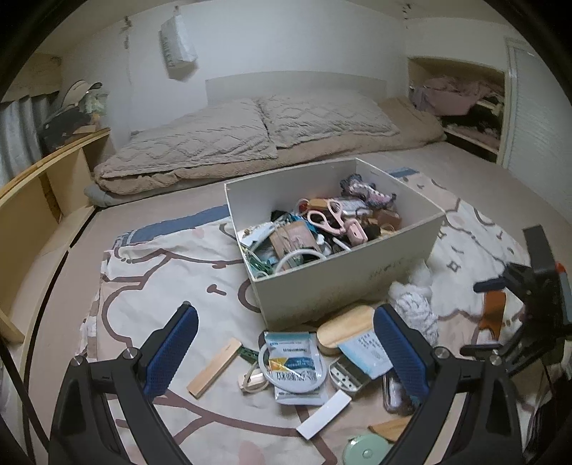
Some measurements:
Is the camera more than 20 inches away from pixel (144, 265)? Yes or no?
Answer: no
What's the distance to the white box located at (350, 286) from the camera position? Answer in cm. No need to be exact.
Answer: approx. 28 centimetres
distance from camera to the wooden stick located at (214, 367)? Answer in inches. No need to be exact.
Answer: approx. 9 inches
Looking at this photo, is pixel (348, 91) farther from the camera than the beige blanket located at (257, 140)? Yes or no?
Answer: yes
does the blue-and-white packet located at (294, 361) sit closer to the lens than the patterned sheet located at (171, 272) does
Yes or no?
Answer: yes
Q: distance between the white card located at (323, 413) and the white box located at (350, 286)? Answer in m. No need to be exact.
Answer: approx. 0.16 metres
